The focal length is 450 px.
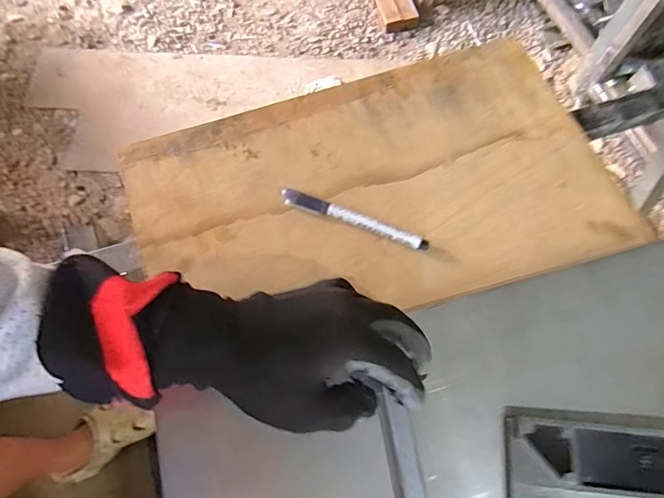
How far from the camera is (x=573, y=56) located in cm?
145.9

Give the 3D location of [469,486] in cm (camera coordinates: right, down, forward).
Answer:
(9.7, 16.7, 31.8)

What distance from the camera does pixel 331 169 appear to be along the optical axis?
0.414 metres

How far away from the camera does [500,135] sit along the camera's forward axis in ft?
1.399

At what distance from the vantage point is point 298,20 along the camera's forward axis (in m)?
1.603

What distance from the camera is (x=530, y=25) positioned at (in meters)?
1.543

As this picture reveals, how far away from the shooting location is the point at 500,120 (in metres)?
0.432

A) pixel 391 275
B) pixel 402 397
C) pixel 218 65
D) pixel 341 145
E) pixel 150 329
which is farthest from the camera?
pixel 218 65

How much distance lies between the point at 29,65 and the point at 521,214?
1.725 m

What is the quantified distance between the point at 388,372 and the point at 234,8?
1696mm

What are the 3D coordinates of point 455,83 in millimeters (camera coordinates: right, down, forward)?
(129, -172, 452)

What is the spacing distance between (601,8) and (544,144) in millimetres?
1284

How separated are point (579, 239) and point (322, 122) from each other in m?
0.262

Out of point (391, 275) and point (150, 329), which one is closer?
point (150, 329)

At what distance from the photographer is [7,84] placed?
58.00 inches

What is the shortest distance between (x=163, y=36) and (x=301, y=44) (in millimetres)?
482

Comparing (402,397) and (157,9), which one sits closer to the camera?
(402,397)

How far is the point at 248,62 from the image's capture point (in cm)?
153.6

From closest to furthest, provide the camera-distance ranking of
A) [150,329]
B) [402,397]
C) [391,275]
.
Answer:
1. [150,329]
2. [402,397]
3. [391,275]

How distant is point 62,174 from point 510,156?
134.6cm

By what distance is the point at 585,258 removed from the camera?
382mm

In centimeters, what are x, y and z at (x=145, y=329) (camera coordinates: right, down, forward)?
(-10.1, 4.3, 24.7)

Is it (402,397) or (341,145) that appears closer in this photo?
(402,397)
